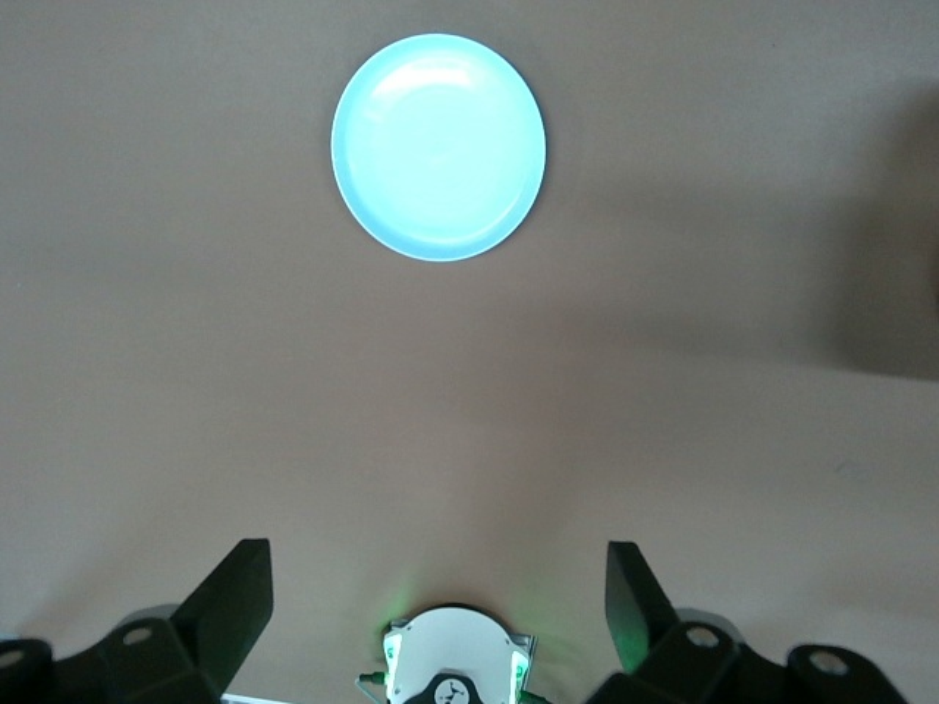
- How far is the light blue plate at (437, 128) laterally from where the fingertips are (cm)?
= 2.2 to the left
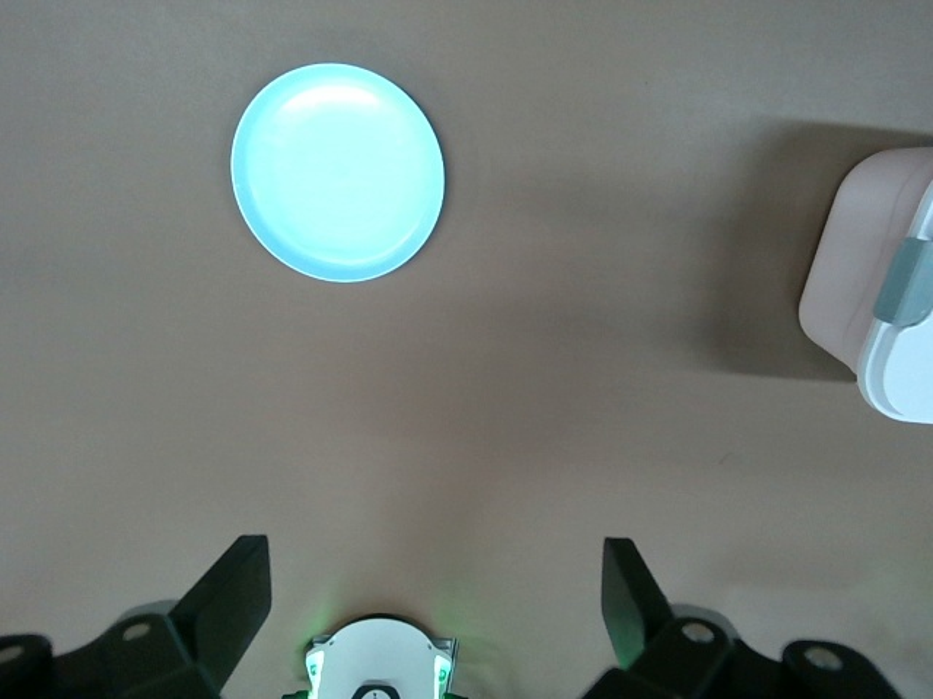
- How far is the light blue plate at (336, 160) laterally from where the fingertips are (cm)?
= 11.1 to the left
